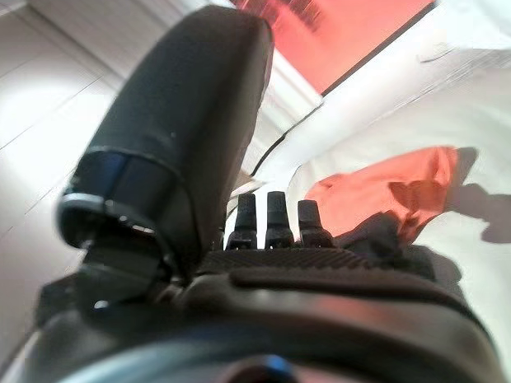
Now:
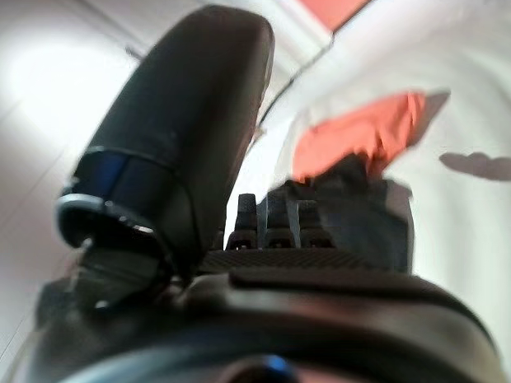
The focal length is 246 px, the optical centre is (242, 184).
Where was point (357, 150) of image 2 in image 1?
[384, 210]
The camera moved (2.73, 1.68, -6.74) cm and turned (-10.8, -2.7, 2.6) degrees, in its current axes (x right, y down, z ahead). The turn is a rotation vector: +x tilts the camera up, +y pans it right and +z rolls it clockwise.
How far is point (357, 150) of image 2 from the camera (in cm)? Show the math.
Same point in image 1: (384, 210)
Lens distortion: small
Without the rotation = (384, 210) rotated by (10.8, 2.7, -2.6) degrees = (400, 157)
Shift in x = 400 - 357 = 43 px
Pixels from centre = 400 - 242 = 158 px
Depth = (focal length * move right - pixels from centre * move ahead) / shift = (246 * 2.73 - 158 * (-6.74)) / 43 = (671.58 - (-1064.92)) / 43 = 1736.5 / 43 = 40.4 cm
